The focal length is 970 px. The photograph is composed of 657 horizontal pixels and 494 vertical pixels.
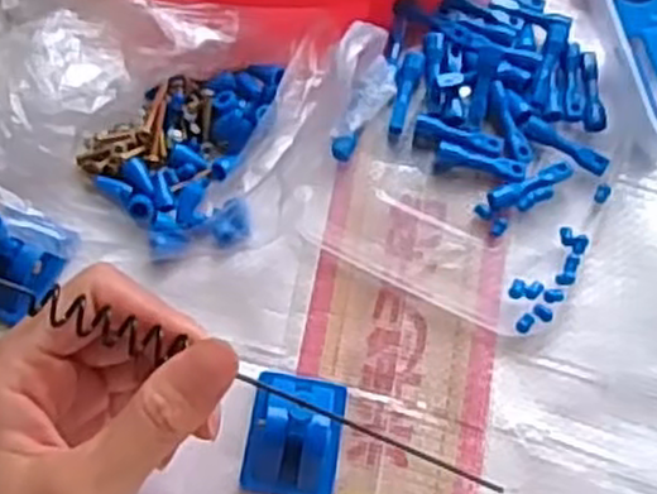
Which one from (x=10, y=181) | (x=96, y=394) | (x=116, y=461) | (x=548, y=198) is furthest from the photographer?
(x=548, y=198)

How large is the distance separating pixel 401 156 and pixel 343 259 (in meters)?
0.056

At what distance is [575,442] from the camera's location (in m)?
0.378

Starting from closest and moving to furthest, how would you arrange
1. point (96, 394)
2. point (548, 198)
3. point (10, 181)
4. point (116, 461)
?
point (116, 461), point (96, 394), point (10, 181), point (548, 198)

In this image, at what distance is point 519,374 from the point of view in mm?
386

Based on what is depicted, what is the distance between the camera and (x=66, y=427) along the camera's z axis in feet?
0.992

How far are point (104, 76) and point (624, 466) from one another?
25.1 centimetres

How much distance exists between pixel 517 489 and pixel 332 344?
86 mm

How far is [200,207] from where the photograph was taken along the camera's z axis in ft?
1.305

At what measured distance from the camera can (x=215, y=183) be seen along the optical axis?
0.402 metres

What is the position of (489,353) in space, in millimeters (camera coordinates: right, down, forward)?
(62, 41, 387)

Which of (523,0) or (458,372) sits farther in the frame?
(523,0)

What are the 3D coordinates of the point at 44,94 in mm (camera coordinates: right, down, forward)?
(-111, -60, 373)

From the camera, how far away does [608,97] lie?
43.5 centimetres

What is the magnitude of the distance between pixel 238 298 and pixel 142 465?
0.128m

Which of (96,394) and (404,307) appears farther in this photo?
(404,307)

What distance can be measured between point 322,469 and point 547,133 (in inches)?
6.68

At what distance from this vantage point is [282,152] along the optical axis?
40.8cm

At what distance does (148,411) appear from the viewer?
268 millimetres

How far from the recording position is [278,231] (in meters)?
0.398

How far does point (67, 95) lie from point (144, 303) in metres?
0.125

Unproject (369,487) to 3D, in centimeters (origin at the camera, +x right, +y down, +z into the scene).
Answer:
(1.5, 8.8, 36.5)
